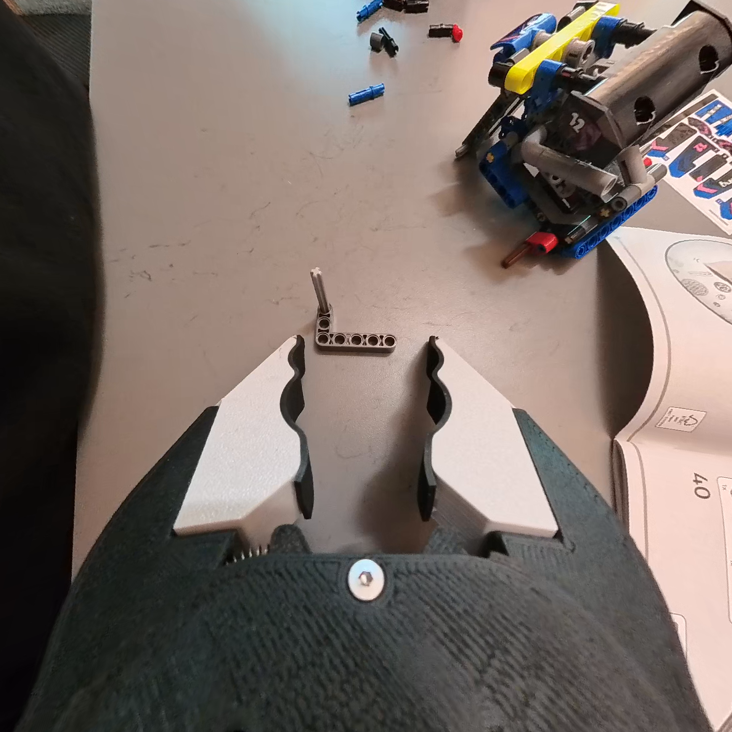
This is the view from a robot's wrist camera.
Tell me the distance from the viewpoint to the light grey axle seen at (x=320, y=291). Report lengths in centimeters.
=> Roughly 13.6 centimetres
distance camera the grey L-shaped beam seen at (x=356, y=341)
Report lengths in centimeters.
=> Roughly 15.4 centimetres
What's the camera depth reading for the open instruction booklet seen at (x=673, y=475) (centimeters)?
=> Roughly 13.2 centimetres
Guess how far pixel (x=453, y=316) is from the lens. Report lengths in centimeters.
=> Roughly 15.9 centimetres
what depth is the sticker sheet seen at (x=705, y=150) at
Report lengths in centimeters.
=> Roughly 18.8 centimetres
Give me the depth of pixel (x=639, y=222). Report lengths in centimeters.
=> Roughly 17.6 centimetres
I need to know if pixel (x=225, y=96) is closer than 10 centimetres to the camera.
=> No
